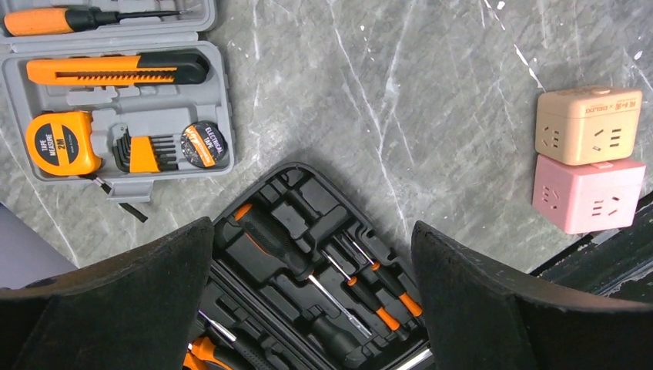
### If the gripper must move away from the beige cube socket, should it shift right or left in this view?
left

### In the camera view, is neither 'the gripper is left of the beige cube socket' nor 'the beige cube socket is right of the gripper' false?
yes

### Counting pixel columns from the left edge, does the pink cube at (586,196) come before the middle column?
no

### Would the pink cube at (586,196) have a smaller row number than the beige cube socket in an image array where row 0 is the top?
no

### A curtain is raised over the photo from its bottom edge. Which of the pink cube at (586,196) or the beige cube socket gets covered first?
the pink cube

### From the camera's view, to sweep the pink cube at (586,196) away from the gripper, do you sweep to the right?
yes

